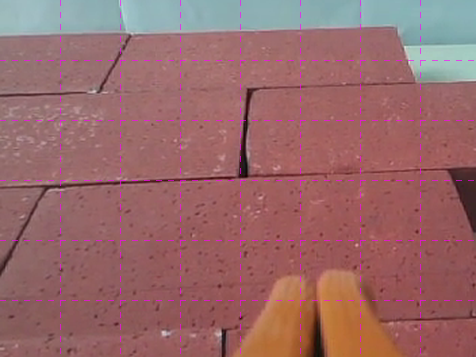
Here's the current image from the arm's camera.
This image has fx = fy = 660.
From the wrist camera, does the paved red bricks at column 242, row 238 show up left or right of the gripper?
left

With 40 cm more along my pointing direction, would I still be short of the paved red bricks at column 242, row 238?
nope

